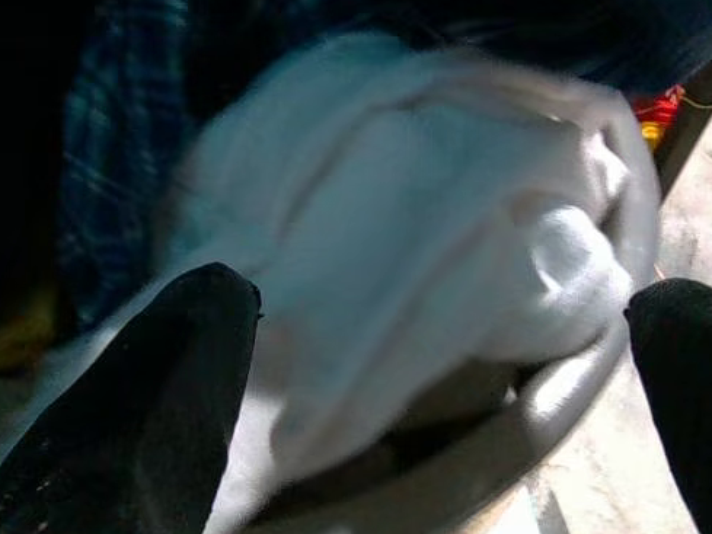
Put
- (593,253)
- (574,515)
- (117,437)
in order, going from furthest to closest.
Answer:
(574,515) → (593,253) → (117,437)

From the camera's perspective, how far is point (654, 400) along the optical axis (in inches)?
3.71

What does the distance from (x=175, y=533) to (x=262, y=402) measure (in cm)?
4.1

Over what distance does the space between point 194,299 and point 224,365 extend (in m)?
0.01

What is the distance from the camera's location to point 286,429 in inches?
4.43

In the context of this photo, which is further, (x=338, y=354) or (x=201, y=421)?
(x=338, y=354)

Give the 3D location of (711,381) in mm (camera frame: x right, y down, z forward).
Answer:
(48, 15, 75)

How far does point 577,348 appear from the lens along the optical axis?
0.14m

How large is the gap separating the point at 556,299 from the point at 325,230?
5.4cm

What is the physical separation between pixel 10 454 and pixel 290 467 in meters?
0.06

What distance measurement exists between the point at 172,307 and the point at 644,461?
78.1 cm

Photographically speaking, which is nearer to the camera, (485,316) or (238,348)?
(238,348)

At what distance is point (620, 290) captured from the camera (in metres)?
0.14

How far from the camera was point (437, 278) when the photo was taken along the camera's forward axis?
0.12 metres

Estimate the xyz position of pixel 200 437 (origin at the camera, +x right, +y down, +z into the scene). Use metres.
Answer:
(-0.020, 0.022, 0.078)

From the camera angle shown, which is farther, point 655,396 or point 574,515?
point 574,515

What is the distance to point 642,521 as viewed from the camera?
667 mm

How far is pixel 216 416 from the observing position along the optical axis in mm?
85

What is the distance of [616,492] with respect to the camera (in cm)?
69.1

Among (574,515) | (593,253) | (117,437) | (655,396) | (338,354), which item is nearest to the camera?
(117,437)

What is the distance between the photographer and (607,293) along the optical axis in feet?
0.45

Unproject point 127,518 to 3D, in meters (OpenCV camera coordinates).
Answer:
(-0.024, 0.027, 0.064)

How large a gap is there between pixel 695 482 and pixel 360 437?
0.06m
